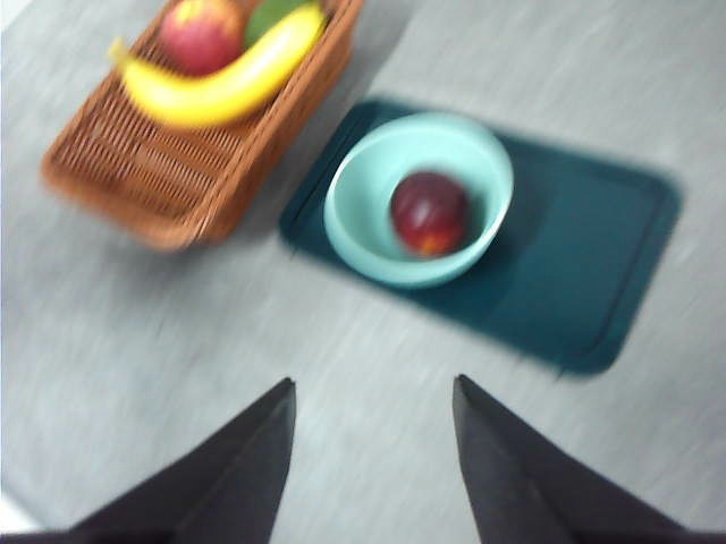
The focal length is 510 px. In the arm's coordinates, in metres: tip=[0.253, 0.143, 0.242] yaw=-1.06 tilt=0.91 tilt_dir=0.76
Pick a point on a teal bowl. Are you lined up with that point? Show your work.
Teal bowl: pixel (365, 202)
Going straight down, the gripper lands at: (479, 488)
Gap right in the image ~ -0.060 m
Gap up in the image ~ 0.192 m
Image right, in the arm's axes = (cos(yaw), sin(yaw)) = (cos(-1.06), sin(-1.06)) = (0.489, -0.872)
Image up, in the arm's axes = (-sin(yaw), cos(yaw)) = (0.872, 0.489)
Move = gap right * image right + gap up * image up = -0.060 * (0.489, -0.872) + 0.192 * (0.872, 0.489) = (0.138, 0.146) m
Goal = tip + move = (0.253, 0.143) + (0.138, 0.146) = (0.391, 0.289) m
Distance to move = sqrt(0.138**2 + 0.146**2) = 0.201 m
Lined up (within 0.02 m)? 0.201 >= 0.02, so no
